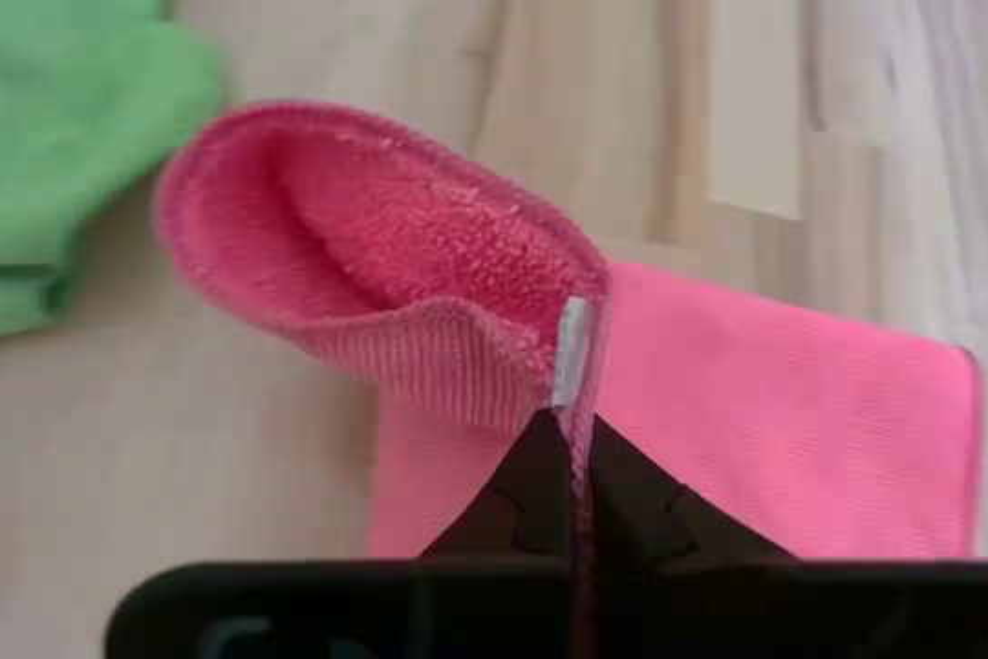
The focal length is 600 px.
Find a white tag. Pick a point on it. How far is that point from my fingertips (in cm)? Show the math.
Where the fingertips would meet: at (581, 433), depth ≈ 10.9 cm
White tag: at (575, 313), depth ≈ 10.8 cm
Ahead = object depth - fingertip depth = 10.8 - 10.9 = -0.1 cm
Right of the fingertips ≈ -0.1 cm
Down from the fingertips ≈ -2.2 cm
Total distance = √(ahead² + right² + down²) = √((-0.1)² + (-0.1)² + (-2.2)²) = 2.2 cm
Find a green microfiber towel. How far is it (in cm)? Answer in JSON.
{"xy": [83, 83], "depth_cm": 20.3}
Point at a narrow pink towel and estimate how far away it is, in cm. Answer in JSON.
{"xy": [355, 238], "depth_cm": 13.6}
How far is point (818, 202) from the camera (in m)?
0.25
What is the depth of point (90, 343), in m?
0.18
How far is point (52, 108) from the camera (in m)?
0.20
